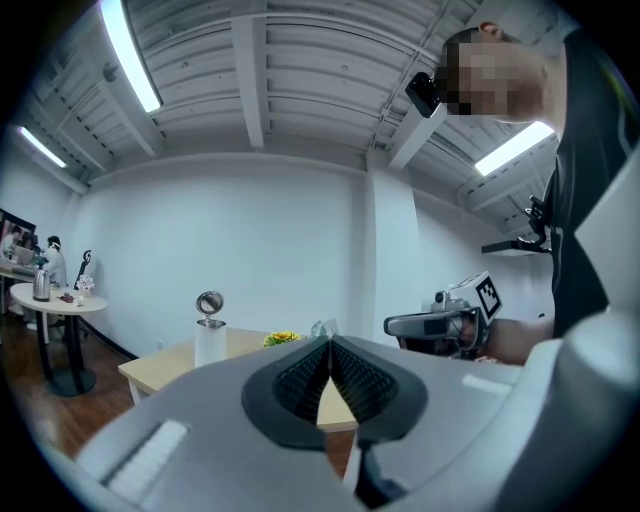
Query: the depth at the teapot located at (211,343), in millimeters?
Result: 438
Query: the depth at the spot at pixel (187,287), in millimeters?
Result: 1115
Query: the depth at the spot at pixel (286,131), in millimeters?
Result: 1426
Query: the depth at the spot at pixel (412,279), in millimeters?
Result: 1195
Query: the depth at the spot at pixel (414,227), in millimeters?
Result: 1315
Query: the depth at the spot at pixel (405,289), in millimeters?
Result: 1166
